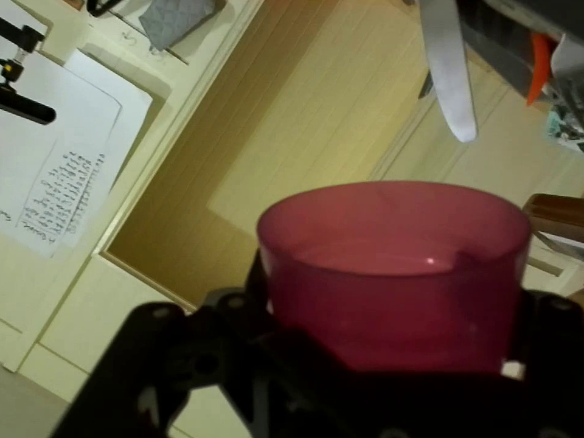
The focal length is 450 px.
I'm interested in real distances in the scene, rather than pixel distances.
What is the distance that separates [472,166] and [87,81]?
166.3cm

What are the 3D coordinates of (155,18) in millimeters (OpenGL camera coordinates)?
(-537, 787, -1745)

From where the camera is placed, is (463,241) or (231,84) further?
(231,84)

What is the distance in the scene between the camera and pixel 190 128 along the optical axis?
2.781 metres

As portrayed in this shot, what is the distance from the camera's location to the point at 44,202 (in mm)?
1956

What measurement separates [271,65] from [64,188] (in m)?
1.431

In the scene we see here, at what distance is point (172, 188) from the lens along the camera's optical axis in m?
2.809

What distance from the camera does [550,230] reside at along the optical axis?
737mm

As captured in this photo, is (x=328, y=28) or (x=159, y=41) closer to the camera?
(x=159, y=41)

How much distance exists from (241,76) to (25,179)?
136.5 cm

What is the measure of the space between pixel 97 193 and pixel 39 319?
0.642 m

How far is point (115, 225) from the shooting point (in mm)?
1948

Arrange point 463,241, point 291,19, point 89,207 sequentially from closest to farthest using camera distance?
point 463,241 < point 89,207 < point 291,19

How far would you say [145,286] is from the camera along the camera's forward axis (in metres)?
1.950

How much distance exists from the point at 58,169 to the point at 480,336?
83.48 inches

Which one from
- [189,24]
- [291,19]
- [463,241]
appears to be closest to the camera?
[463,241]

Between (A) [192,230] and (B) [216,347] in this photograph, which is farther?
(A) [192,230]

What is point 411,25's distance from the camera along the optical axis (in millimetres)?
2746

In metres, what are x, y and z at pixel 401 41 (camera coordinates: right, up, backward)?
(0.668, 1.083, -2.746)

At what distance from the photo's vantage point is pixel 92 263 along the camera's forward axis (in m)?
1.954

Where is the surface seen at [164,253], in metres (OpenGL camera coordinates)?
(-0.813, -0.219, -2.825)

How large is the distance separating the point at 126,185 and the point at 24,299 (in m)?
0.718

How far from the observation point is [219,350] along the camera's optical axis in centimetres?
11.4
